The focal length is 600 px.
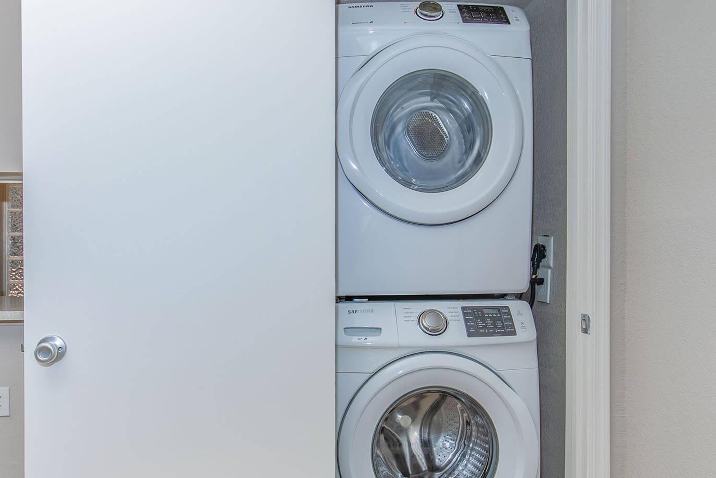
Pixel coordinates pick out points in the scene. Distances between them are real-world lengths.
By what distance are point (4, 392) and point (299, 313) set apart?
1648 millimetres

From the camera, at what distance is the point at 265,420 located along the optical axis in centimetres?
141

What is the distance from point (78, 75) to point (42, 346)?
2.00 feet

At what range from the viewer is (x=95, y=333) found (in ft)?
4.35

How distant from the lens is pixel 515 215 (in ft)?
5.96

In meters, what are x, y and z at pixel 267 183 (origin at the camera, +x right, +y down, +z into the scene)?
(-0.22, -0.13, 1.41)

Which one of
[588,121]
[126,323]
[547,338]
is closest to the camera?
[126,323]

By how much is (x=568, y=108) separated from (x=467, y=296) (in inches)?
24.6

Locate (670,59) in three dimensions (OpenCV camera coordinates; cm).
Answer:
(76, -44, 149)

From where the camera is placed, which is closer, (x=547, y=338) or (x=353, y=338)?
(x=353, y=338)

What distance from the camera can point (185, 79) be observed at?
4.51 feet

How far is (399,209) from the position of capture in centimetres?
173

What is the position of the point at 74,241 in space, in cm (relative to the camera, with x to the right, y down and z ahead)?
(-64, 1, 132)

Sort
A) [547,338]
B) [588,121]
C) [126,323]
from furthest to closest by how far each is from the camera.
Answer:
[547,338], [588,121], [126,323]

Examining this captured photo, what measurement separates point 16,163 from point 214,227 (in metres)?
1.48

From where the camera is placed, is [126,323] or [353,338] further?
[353,338]

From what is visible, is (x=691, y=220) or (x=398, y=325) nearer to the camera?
(x=691, y=220)

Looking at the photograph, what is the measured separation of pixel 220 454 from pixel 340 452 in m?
0.37

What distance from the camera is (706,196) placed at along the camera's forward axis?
1368 mm

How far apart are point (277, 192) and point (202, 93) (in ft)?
0.94

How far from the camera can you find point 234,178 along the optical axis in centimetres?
139

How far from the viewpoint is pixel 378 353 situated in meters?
1.68

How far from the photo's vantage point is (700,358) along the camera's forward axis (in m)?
1.38
